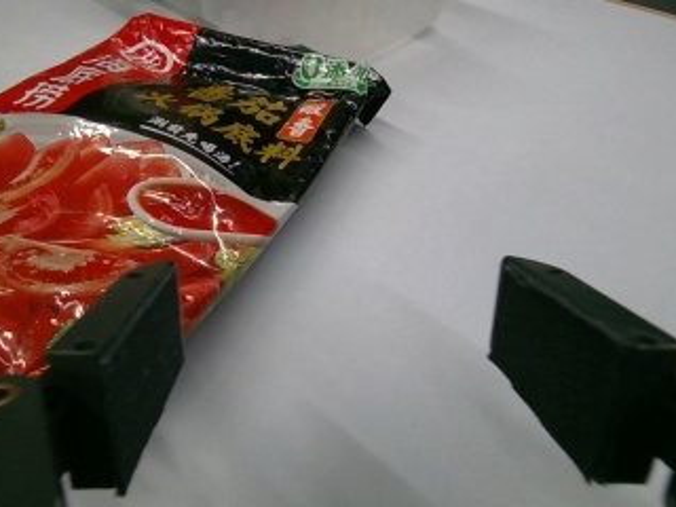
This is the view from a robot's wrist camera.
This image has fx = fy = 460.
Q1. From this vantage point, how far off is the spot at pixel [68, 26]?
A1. About 11.7 inches.

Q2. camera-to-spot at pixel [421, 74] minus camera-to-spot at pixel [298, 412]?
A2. About 5.7 inches.

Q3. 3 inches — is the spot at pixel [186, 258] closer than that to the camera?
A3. No.

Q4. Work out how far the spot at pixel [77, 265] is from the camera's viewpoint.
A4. About 4.9 inches.

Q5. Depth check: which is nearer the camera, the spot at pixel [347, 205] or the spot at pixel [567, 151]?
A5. The spot at pixel [347, 205].

